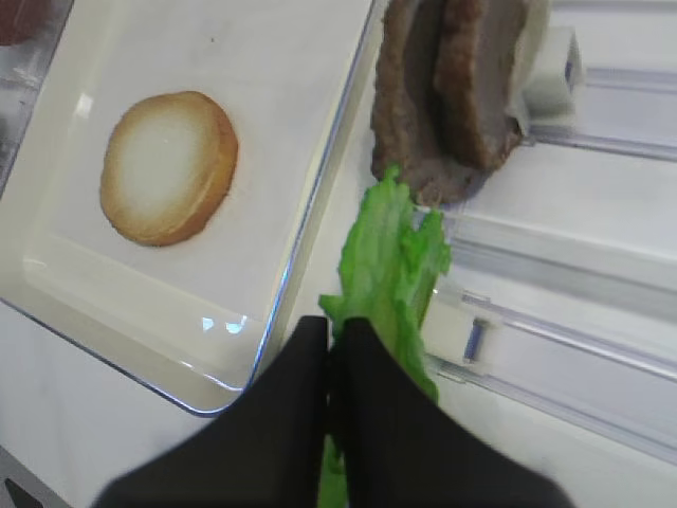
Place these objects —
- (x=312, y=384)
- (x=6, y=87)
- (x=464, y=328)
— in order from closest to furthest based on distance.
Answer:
(x=312, y=384) → (x=464, y=328) → (x=6, y=87)

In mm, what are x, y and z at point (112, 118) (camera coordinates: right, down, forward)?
(-161, -84, 365)

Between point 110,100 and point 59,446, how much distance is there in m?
0.233

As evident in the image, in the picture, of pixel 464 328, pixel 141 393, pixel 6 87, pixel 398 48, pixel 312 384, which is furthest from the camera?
pixel 6 87

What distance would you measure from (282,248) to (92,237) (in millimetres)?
155

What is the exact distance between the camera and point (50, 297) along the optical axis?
358mm

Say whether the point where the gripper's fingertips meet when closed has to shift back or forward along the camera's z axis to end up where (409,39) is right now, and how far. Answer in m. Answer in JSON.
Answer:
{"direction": "forward", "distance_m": 0.038}

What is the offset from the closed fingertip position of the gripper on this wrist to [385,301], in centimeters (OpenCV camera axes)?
(1.2, -0.9, 0.9)

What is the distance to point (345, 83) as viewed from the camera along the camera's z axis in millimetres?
280

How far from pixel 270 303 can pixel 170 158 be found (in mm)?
108

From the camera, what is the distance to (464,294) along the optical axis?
0.230 meters

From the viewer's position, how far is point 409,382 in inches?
3.47

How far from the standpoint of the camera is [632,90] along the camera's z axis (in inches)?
8.52

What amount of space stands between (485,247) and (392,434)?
0.171 meters

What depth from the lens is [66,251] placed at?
0.361 meters

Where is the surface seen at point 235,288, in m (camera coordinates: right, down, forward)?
(-0.059, 0.028, 0.286)

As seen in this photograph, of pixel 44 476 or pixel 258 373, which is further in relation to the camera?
pixel 44 476

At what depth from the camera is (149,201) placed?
30.7 cm

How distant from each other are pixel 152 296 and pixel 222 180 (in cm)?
8.5

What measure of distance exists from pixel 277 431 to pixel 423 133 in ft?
0.423

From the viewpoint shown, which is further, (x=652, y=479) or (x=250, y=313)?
(x=250, y=313)

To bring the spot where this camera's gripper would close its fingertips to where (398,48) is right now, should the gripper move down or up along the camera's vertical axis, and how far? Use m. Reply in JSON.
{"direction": "up", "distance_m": 0.084}

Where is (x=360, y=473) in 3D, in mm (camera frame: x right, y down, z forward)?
(3, 36, 80)

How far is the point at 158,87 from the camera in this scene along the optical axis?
0.349m

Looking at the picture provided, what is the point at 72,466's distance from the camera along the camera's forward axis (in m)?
0.318

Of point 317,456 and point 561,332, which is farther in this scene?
point 561,332

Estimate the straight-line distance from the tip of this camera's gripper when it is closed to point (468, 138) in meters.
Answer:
0.089
